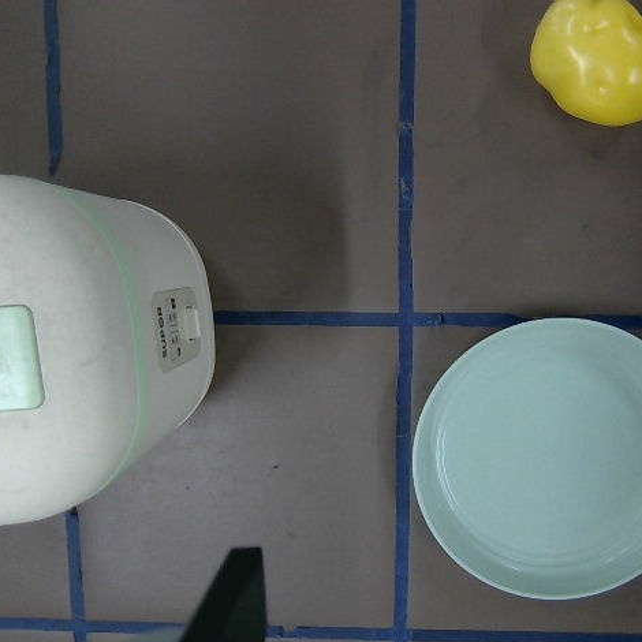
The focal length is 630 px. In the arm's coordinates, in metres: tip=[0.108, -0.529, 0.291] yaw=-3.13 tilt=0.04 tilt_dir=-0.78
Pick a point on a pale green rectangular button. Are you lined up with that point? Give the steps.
Pale green rectangular button: pixel (7, 347)
Going straight down, the gripper lands at: (437, 388)
Offset right in the image ≈ -0.183 m
Offset up in the image ≈ 0.047 m
Image right, in the arm's axes = (cos(yaw), sin(yaw)) = (cos(-3.13), sin(-3.13)) = (-1.000, -0.012)
Image up, in the arm's axes = (-sin(yaw), cos(yaw)) = (0.012, -1.000)
Move = offset right × image right + offset up × image up = -0.183 × (-1.000, -0.012) + 0.047 × (0.012, -1.000) = (0.184, -0.045) m
Target = tip + move = (0.108, -0.529) + (0.184, -0.045) = (0.292, -0.574) m
Length of the move = √(0.184² + (-0.045)²) = 0.189 m
Lined up (within 0.02 m)? 0.189 ≥ 0.02, so no
